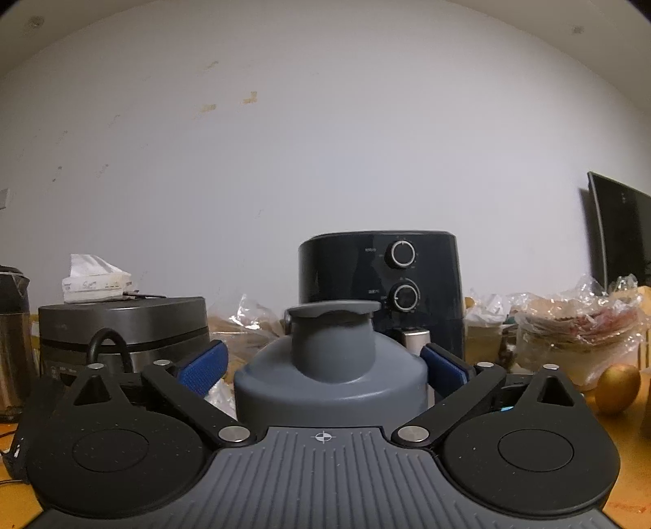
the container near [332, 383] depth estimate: 0.095 m
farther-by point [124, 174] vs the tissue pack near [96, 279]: 0.420 m
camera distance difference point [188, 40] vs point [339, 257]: 0.439 m
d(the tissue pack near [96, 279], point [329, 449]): 0.477 m
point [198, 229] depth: 0.811 m
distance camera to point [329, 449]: 0.057 m
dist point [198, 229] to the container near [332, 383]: 0.819 m
